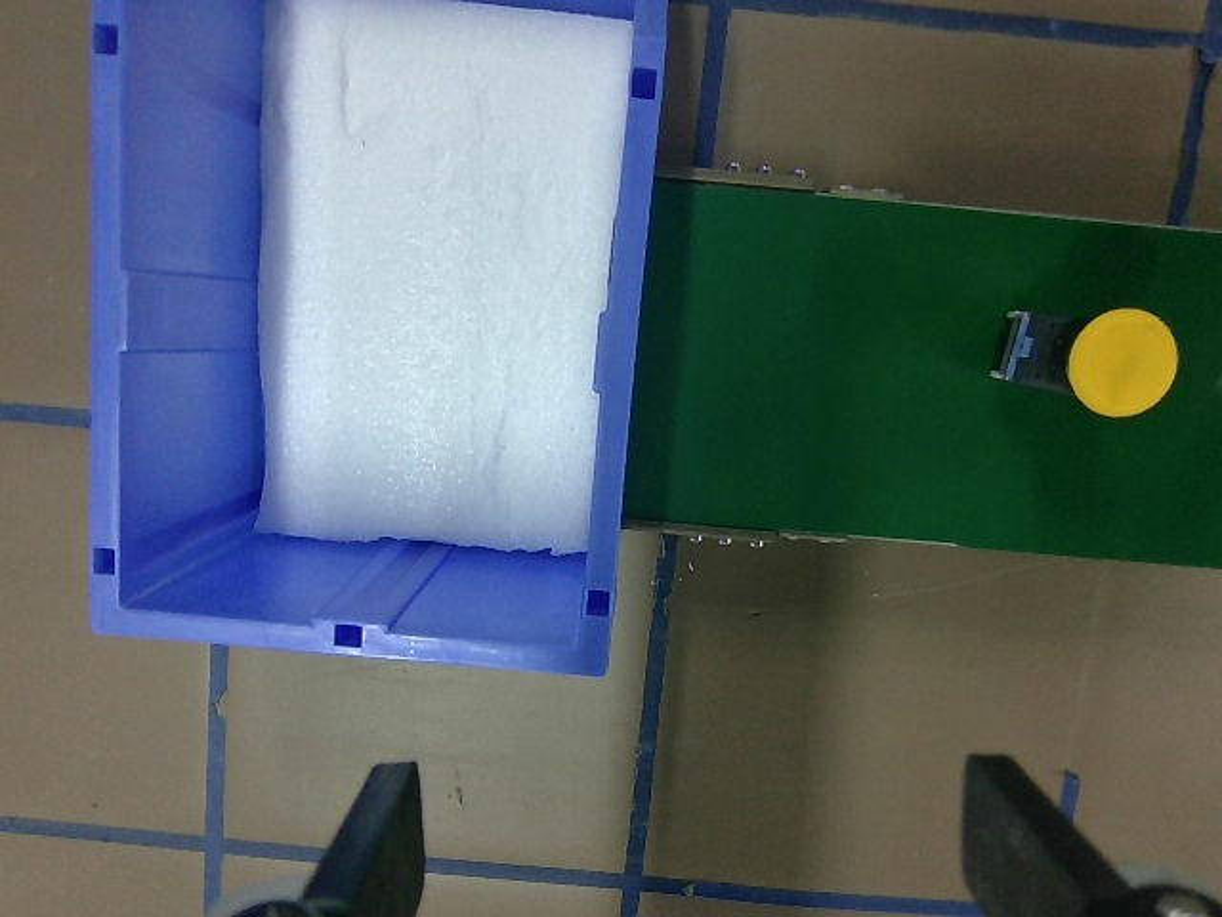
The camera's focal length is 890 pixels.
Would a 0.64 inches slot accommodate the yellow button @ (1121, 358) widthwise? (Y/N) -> N
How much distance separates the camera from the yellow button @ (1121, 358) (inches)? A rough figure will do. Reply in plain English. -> The camera is 13 inches from the yellow button @ (1121, 358).
